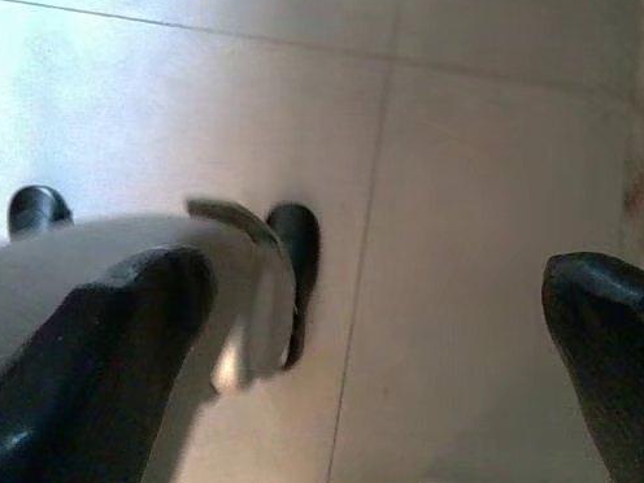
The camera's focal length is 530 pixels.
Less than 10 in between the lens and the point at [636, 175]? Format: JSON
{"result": false}
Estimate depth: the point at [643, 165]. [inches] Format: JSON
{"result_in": 24.1}
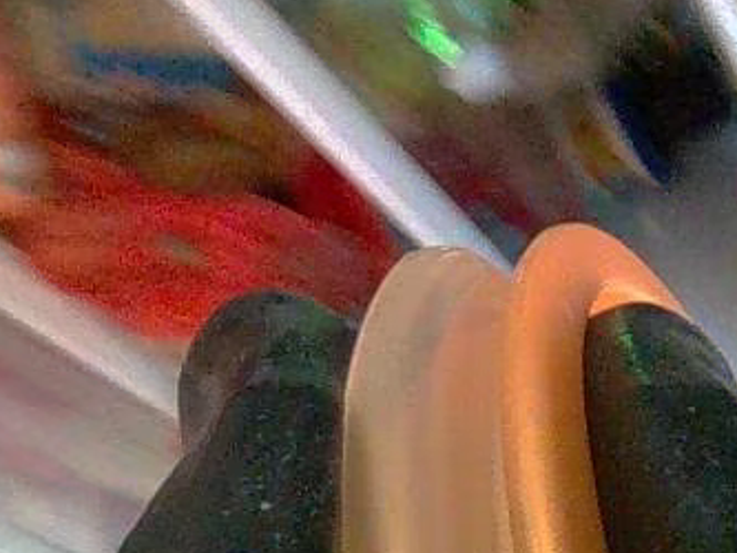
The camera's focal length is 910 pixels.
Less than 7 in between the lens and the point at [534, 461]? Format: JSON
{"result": true}
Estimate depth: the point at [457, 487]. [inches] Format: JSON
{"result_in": 2.8}
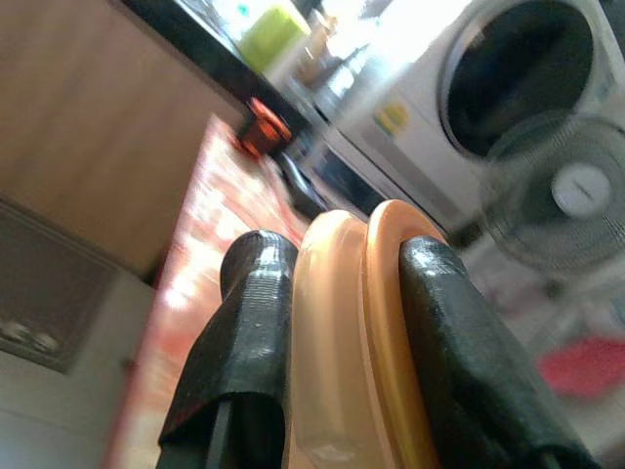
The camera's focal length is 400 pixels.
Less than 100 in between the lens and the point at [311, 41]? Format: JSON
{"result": true}
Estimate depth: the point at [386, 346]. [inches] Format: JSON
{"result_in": 2.7}
